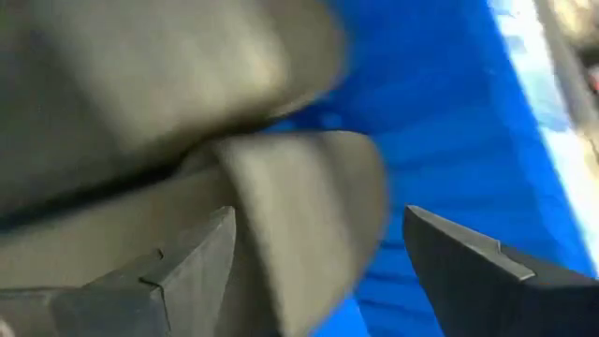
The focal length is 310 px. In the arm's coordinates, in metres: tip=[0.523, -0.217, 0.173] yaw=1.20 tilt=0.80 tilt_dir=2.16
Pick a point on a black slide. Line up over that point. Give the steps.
Black slide: pixel (299, 206)
Spot straight below the gripper: (283, 225)
Offset right in the image: about 0.011 m
Offset up in the image: about 0.011 m
Image right, in the arm's axes = (cos(yaw), sin(yaw)) = (cos(1.20), sin(1.20)) = (0.362, 0.932)
Image up, in the arm's axes = (-sin(yaw), cos(yaw)) = (-0.932, 0.362)
Move = offset right * image right + offset up * image up = 0.011 * (0.362, 0.932) + 0.011 * (-0.932, 0.362) = (-0.006, 0.014) m
Target = tip + move = (0.523, -0.217) + (-0.006, 0.014) = (0.517, -0.203) m
Distance to move = sqrt((-0.006)^2 + 0.014^2) = 0.015 m
Lined up before moving (within 0.02 m)? 0.015 < 0.02, so yes
